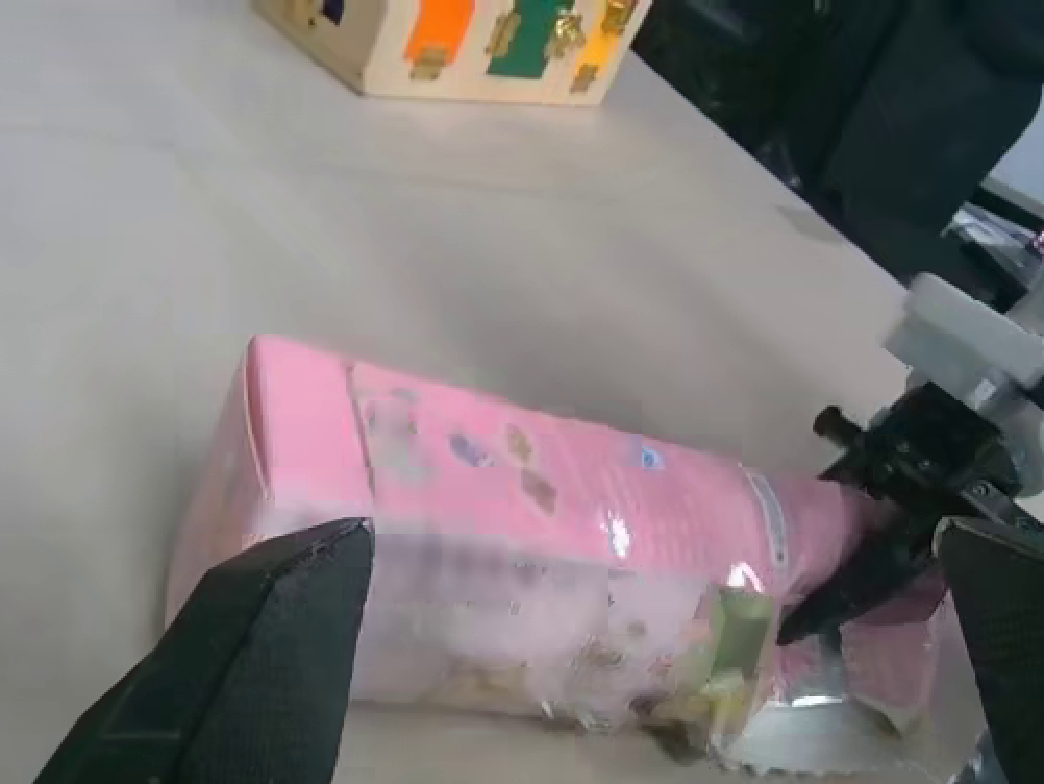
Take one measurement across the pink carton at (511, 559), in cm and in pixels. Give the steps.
Physical size ≈ 7.0 cm
Endpoints: (473, 706), (549, 416)
Size in the image = √((549 - 473)² + (706 - 416)²) = 300 px
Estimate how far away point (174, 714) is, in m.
0.060
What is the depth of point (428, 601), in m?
0.166
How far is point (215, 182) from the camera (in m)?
0.323
